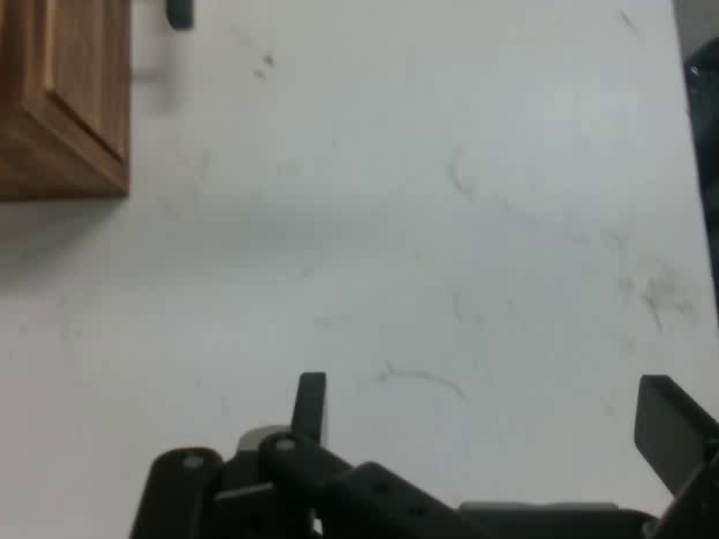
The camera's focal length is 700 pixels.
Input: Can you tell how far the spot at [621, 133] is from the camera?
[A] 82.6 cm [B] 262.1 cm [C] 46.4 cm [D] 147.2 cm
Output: C
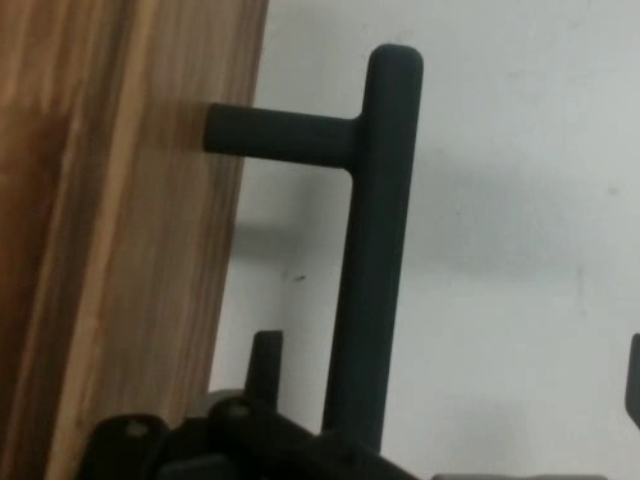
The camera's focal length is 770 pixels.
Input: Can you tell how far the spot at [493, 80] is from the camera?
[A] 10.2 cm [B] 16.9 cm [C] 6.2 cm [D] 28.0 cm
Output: D
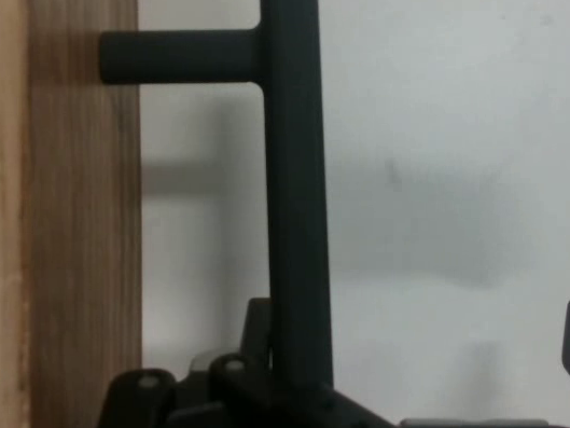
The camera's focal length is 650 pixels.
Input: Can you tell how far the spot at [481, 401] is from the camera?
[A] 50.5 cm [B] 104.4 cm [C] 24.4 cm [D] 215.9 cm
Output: C
